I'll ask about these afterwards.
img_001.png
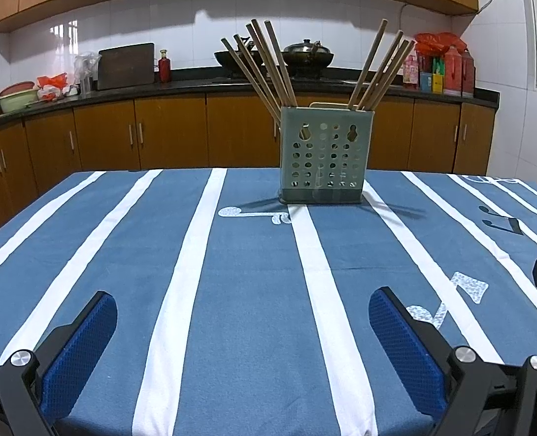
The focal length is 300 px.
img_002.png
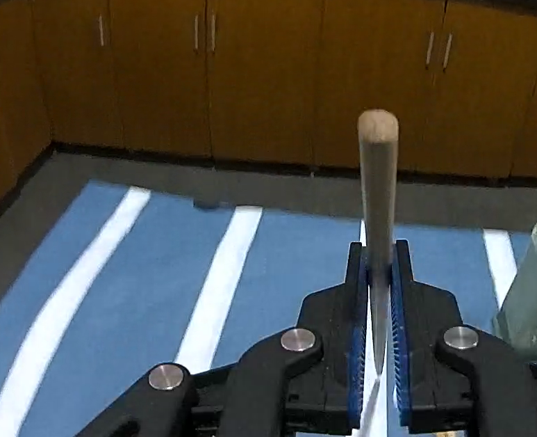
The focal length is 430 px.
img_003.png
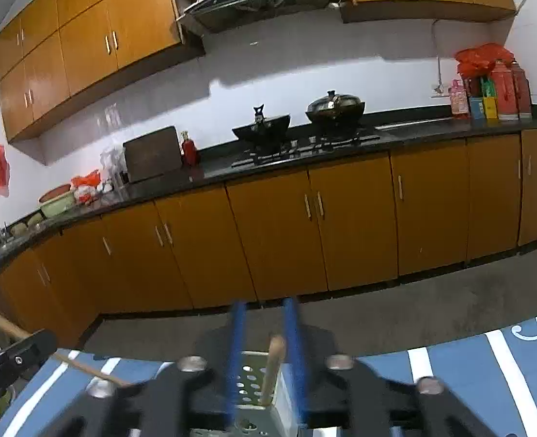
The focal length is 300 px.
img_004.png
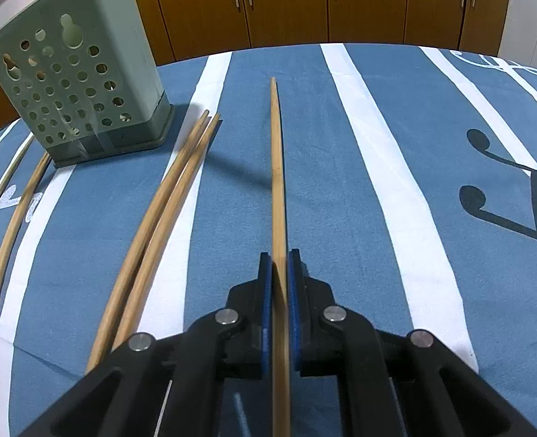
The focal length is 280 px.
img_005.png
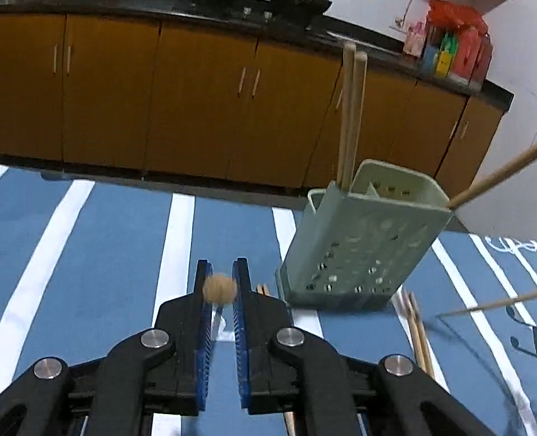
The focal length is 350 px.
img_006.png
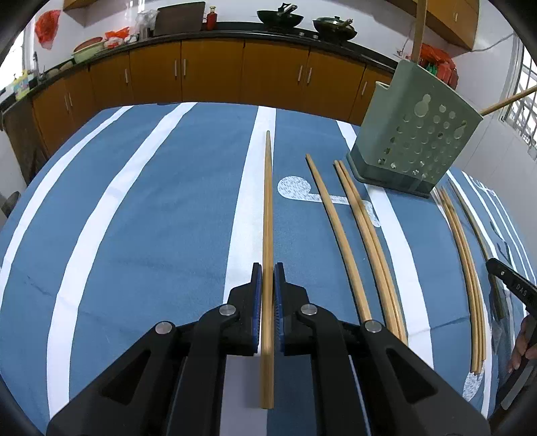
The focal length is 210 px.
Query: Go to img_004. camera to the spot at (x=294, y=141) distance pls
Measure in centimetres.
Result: 18.3
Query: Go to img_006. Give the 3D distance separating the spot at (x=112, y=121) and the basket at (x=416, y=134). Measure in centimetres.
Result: 41.3
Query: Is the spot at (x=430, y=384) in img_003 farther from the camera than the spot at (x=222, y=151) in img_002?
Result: no
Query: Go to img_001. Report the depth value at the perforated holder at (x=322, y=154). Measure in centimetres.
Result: 42.1
